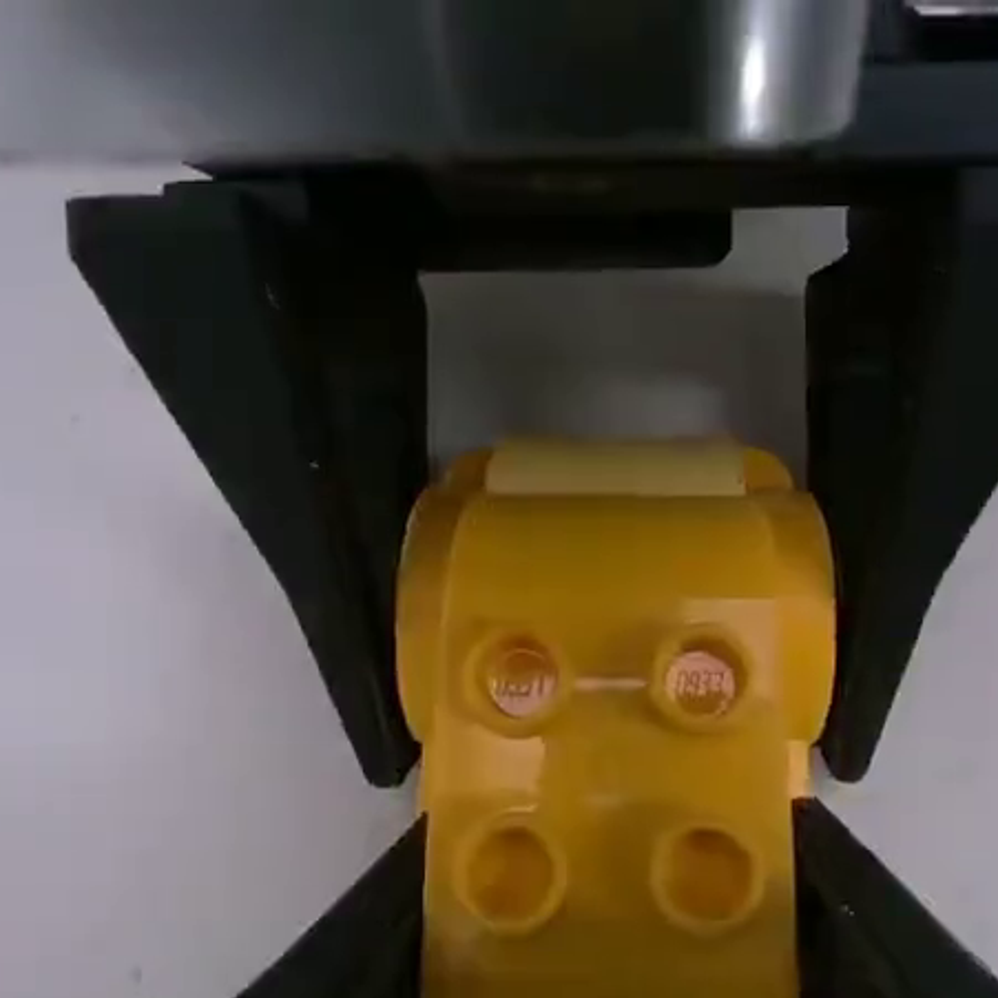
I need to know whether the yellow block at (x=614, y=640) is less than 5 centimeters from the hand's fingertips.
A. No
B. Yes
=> B
